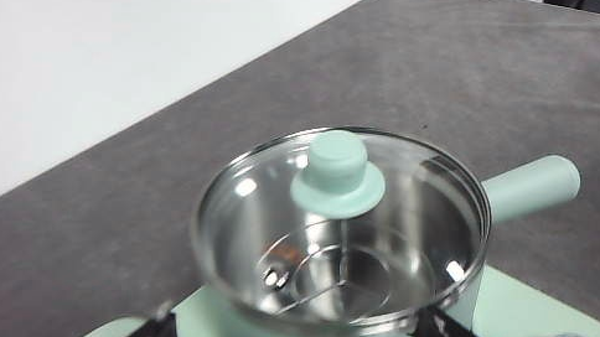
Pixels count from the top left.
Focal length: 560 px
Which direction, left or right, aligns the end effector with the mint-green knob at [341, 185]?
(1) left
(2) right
(2)
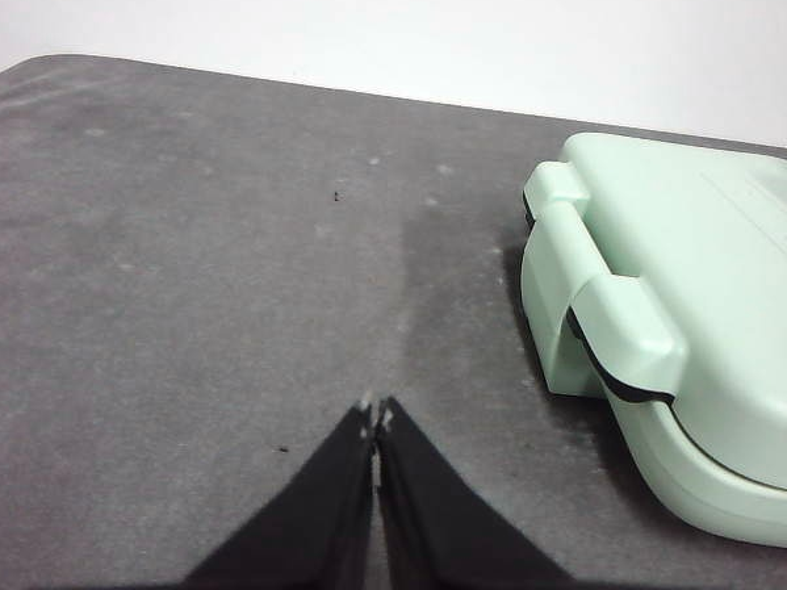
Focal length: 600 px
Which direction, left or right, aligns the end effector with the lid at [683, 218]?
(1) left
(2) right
(2)
